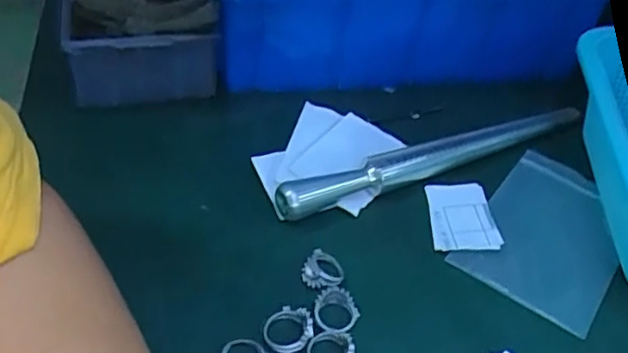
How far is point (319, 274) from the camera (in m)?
0.330
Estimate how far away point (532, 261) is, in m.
0.366
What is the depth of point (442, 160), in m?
0.389
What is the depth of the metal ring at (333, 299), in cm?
31.6
